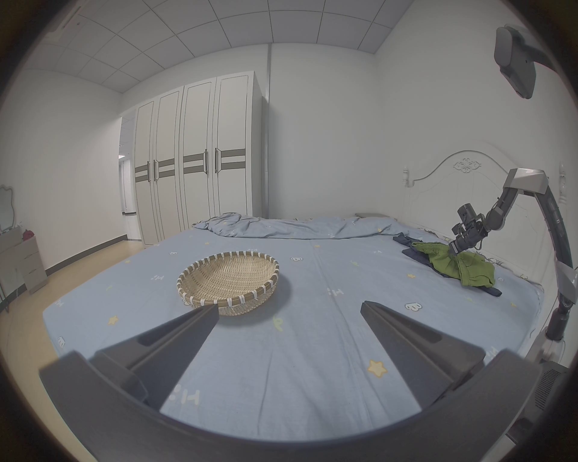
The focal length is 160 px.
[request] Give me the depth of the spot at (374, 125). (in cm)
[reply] Its depth is about 161.5 centimeters.
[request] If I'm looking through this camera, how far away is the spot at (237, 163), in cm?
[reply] 132.6 centimeters or so.
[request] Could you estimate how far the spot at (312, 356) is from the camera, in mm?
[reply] 236 millimeters or so.
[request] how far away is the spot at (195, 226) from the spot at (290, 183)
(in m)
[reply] Around 1.172 meters, point to point.
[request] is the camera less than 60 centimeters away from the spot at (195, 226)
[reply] No.
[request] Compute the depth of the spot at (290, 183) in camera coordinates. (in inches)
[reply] Estimated at 73.0 inches.
